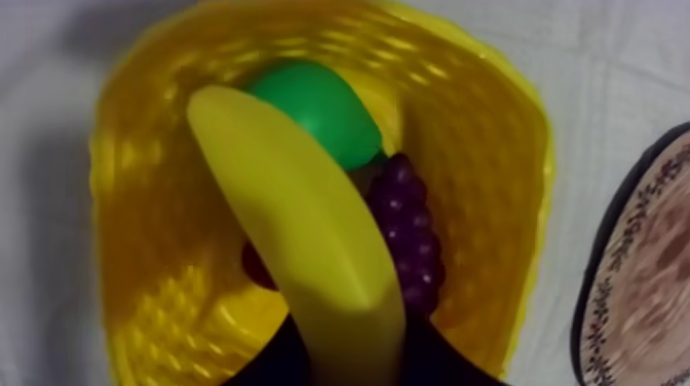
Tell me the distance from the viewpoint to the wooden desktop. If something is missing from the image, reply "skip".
skip
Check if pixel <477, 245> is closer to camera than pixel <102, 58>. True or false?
true
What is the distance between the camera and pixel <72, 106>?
around 23.5 centimetres
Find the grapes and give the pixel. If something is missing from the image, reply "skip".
<411, 230>
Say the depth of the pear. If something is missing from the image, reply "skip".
around 19.2 centimetres
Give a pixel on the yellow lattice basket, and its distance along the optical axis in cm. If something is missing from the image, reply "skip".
<487, 196>, 19.0 centimetres
